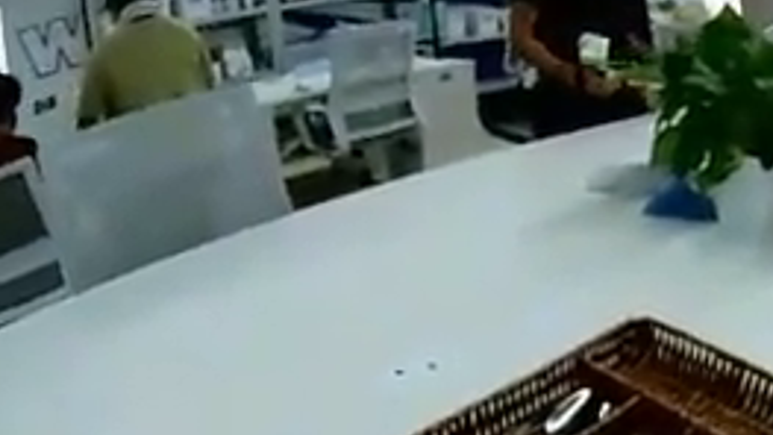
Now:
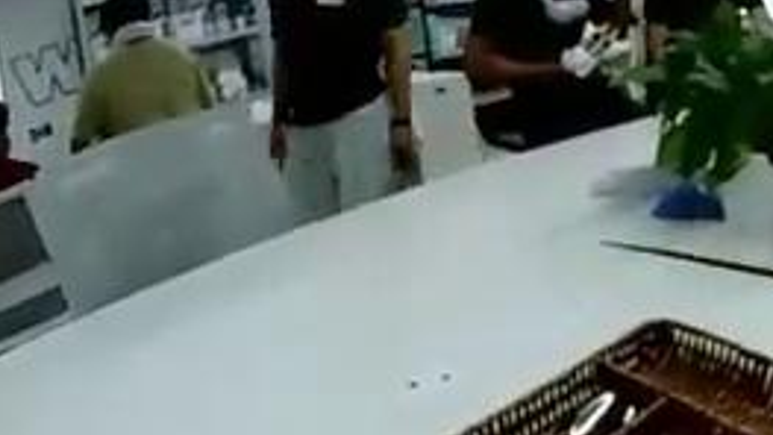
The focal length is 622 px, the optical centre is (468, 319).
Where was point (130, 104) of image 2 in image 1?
[135, 81]
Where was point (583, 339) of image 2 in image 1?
[565, 334]
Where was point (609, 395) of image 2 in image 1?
[586, 391]
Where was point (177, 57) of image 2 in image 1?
[183, 35]
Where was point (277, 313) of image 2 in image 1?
[270, 296]
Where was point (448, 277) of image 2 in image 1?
[439, 267]
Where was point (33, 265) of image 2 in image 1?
[32, 240]
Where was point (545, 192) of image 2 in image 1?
[539, 186]
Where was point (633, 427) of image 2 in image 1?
[607, 423]
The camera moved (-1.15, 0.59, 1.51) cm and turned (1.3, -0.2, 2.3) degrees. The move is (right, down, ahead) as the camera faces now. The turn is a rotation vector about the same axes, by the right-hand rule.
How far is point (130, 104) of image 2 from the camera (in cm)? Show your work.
In image 1: (135, 81)
Lens distortion: too large to triangulate
Estimated depth ≈ 184.0 cm
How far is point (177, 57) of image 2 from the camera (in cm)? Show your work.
In image 1: (183, 35)
Lens distortion: too large to triangulate
Estimated depth ≈ 191.5 cm
